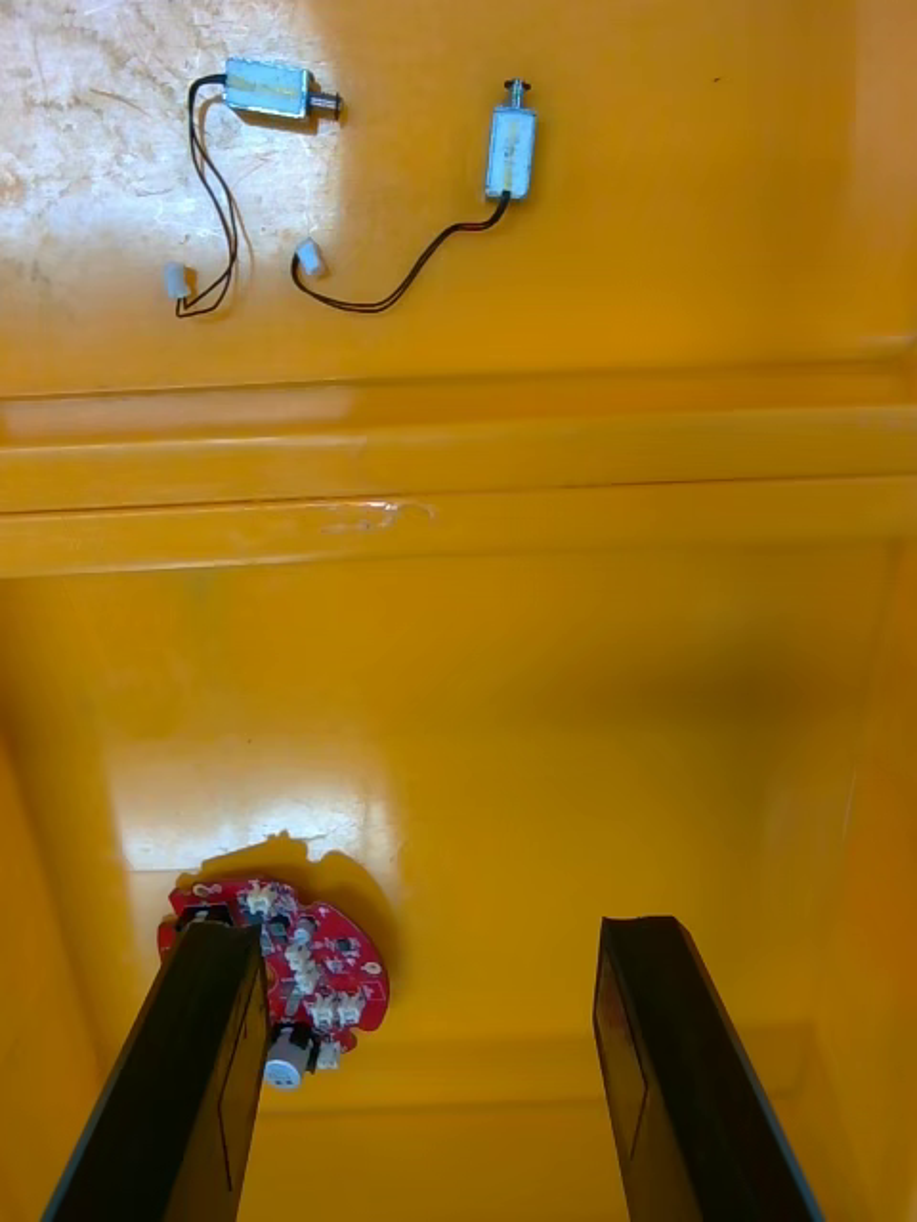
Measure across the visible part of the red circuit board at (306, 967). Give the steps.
Real span ≈ 9.3 cm
Edges: (177, 888), (383, 1015)
Span in the image = √((383 − 177)² + (1015 − 888)²) = 242 px
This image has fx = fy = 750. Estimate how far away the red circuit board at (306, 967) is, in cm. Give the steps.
Distance from the camera = focal length × real span / span in the image = 750 × 9.3 / 242 = 28.8 cm
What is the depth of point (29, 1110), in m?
0.272
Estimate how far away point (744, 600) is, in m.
0.243
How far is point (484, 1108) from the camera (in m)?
0.322
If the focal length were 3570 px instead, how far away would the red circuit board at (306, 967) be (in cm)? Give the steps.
Distance from the camera = focal length × real span / span in the image = 3570 × 9.3 / 242 = 137.2 cm
